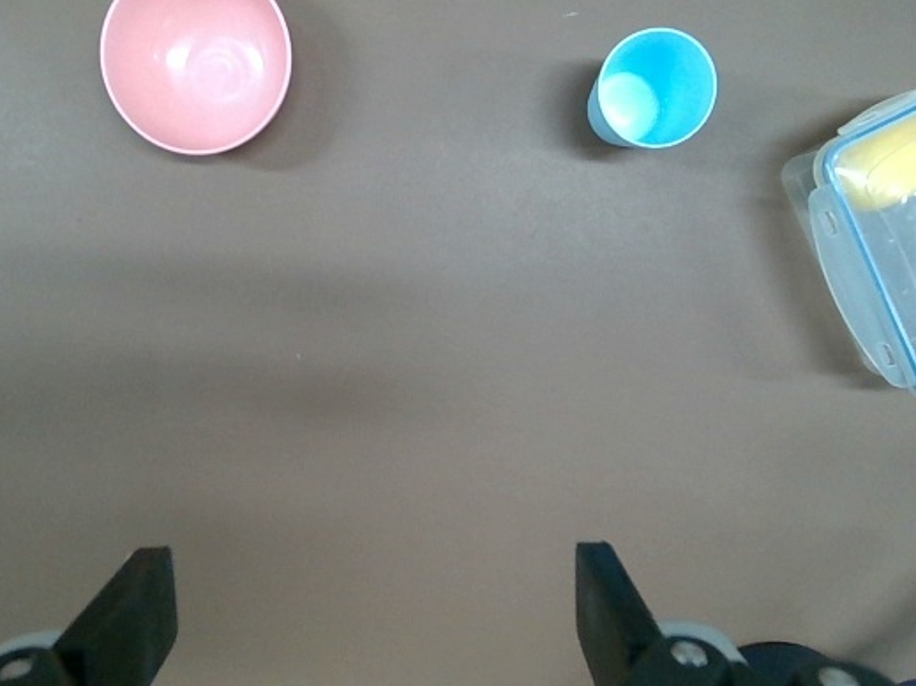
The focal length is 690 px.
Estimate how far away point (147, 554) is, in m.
0.142
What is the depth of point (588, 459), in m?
0.551
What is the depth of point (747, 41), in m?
0.509
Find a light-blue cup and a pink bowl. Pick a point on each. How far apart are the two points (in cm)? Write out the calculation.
Light-blue cup: at (652, 99), depth ≈ 51.0 cm
Pink bowl: at (196, 50), depth ≈ 50.8 cm
Gap in the image plane ≈ 34.3 cm
Depth gap = 51.0 - 50.8 = 0.2 cm
Total distance = sqrt(gap in the image plane^2 + depth gap^2) = sqrt(34.3^2 + 0.2^2) = 34.3 cm
